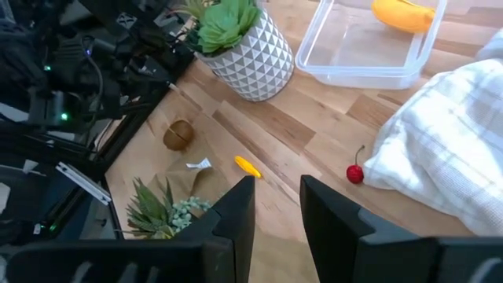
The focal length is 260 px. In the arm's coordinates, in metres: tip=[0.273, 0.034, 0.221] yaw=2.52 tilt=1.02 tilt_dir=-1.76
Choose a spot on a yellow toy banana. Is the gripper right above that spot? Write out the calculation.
Yellow toy banana: pixel (409, 16)
Spot straight below the gripper: (388, 247)
Gap right in the picture: about 0.100 m
Gap up in the picture: about 0.273 m
Picture right, in the arm's axes = (cos(yaw), sin(yaw)) = (cos(2.52), sin(2.52)) = (-0.813, 0.582)
Picture up, in the arm's axes = (-sin(yaw), cos(yaw)) = (-0.582, -0.813)
Move = gap right * picture right + gap up * picture up = 0.100 * (-0.813, 0.582) + 0.273 * (-0.582, -0.813) = (-0.240, -0.164) m
Target = tip + move = (0.273, 0.034) + (-0.240, -0.164) = (0.033, -0.130) m
Length of the move = sqrt((-0.240)^2 + (-0.164)^2) = 0.291 m
Lined up (within 0.02 m)? 0.291 >= 0.02, so no
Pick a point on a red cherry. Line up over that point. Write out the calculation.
Red cherry: pixel (354, 172)
Spot straight below the gripper: (388, 247)
Gap right in the picture: about -0.016 m
Gap up in the picture: about 0.084 m
Picture right, in the arm's axes = (cos(yaw), sin(yaw)) = (cos(2.52), sin(2.52)) = (-0.813, 0.582)
Picture up, in the arm's axes = (-sin(yaw), cos(yaw)) = (-0.582, -0.813)
Move = gap right * picture right + gap up * picture up = -0.016 * (-0.813, 0.582) + 0.084 * (-0.582, -0.813) = (-0.036, -0.078) m
Target = tip + move = (0.273, 0.034) + (-0.036, -0.078) = (0.237, -0.044) m
Length of the move = sqrt((-0.036)^2 + (-0.078)^2) = 0.086 m
Lined up before the move (within 0.02 m)? 0.086 >= 0.02, so no
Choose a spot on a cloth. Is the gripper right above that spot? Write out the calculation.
Cloth: pixel (435, 161)
Spot straight below the gripper: (388, 247)
Gap right in the picture: about 0.066 m
Gap up in the picture: about 0.069 m
Picture right, in the arm's axes = (cos(yaw), sin(yaw)) = (cos(2.52), sin(2.52)) = (-0.813, 0.582)
Picture up, in the arm's axes = (-sin(yaw), cos(yaw)) = (-0.582, -0.813)
Move = gap right * picture right + gap up * picture up = 0.066 * (-0.813, 0.582) + 0.069 * (-0.582, -0.813) = (-0.094, -0.018) m
Target = tip + move = (0.273, 0.034) + (-0.094, -0.018) = (0.179, 0.016) m
Length of the move = sqrt((-0.094)^2 + (-0.018)^2) = 0.096 m
Lined up (within 0.02 m)? 0.096 >= 0.02, so no
